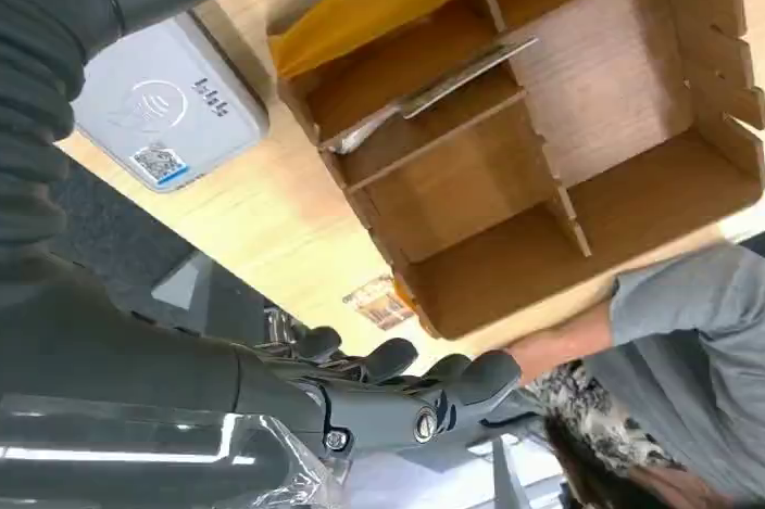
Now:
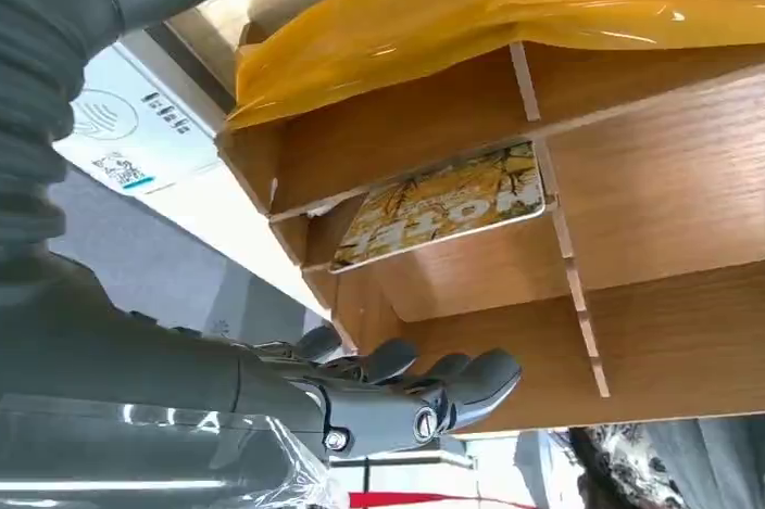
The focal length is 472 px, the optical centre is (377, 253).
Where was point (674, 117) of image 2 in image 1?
[578, 44]
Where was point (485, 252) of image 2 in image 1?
[470, 178]
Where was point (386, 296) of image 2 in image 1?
[397, 240]
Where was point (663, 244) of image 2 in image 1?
[593, 145]
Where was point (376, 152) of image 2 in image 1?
[393, 83]
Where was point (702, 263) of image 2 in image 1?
[622, 156]
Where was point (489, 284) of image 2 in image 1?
[477, 209]
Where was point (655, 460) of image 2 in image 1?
[629, 420]
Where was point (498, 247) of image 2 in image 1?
[479, 173]
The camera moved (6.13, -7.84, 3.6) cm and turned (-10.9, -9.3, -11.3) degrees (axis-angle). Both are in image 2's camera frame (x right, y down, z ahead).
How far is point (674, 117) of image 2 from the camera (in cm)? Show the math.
Match in image 1: (578, 44)
Lens distortion: small
Without the rotation = (578, 44) rotated by (10.9, 9.3, 11.3) degrees = (763, -40)
Shift in y = -40 - 117 = -157 px
Pixels from centre = -40 - 253 = -293 px
Depth = (focal length * move down - pixels from centre * move ahead) / shift = (472 * (-7.84) - (-293) * 3.6) / (-157) = (-3700.48 - (-1054.8)) / (-157) = -2645.68 / (-157) = 16.9 cm
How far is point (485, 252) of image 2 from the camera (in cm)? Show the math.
Match in image 1: (470, 178)
Lens distortion: small
Without the rotation = (470, 178) rotated by (10.9, 9.3, 11.3) degrees = (583, 106)
Shift in y = 106 - 252 = -146 px
Pixels from centre = 106 - 253 = -147 px
Depth = (focal length * move down - pixels from centre * move ahead) / shift = (472 * (-7.84) - (-147) * 3.6) / (-146) = (-3700.48 - (-529.2)) / (-146) = -3171.28 / (-146) = 21.7 cm
